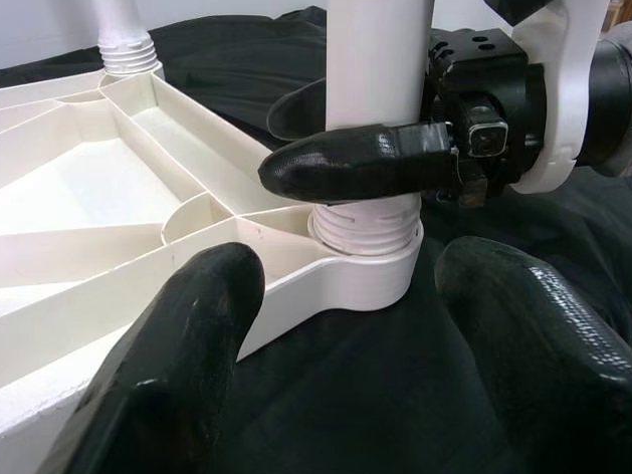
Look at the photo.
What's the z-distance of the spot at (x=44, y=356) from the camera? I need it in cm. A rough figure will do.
Approximately 12 cm.
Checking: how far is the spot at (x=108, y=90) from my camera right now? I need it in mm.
Roughly 256 mm.
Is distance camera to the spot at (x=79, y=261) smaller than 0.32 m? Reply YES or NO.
YES.
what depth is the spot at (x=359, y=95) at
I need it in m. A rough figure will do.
Approximately 0.11 m.
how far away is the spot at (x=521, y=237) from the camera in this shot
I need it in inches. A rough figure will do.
It's about 7 in away.
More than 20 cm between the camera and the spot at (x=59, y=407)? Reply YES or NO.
NO.
